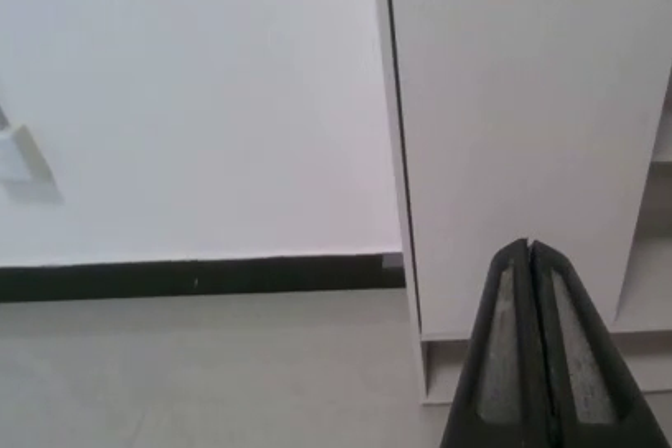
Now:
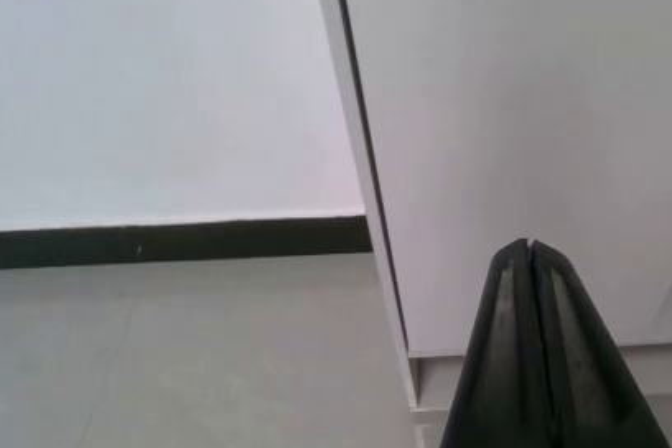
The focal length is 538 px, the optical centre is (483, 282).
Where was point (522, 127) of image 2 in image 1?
[510, 144]
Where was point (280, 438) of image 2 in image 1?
[313, 426]
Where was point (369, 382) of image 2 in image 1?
[388, 384]
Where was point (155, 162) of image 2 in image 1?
[223, 206]
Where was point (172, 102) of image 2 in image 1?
[244, 158]
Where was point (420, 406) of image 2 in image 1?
[429, 396]
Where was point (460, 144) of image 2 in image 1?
[469, 155]
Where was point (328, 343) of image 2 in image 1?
[353, 354]
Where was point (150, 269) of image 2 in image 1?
[203, 299]
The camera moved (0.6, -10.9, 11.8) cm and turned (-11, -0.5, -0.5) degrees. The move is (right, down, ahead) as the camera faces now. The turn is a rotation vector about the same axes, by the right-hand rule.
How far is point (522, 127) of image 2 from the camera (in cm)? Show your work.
Match in image 1: (510, 144)
Lens distortion: small
Without the rotation = (510, 144) rotated by (11, 0.5, 0.5) degrees = (519, 27)
Parallax in y = 27 - 127 = -100 px
Pixels from centre = 27 - 282 = -255 px
Depth = (focal length * move down - pixels from centre * move ahead) / parallax = (538 * (-10.9) - (-255) * 11.8) / (-100) = (-5864.2 - (-3009)) / (-100) = -2855.2 / (-100) = 28.6 cm
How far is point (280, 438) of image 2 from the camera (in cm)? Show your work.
Match in image 1: (313, 426)
Lens distortion: small
Without the rotation = (313, 426) rotated by (11, 0.5, 0.5) degrees = (323, 318)
Parallax in y = 318 - 438 = -120 px
Pixels from centre = 318 - 282 = 36 px
Depth = (focal length * move down - pixels from centre * move ahead) / parallax = (538 * (-10.9) - 36 * 11.8) / (-120) = (-5864.2 - 424.8) / (-120) = -6289 / (-120) = 52.4 cm
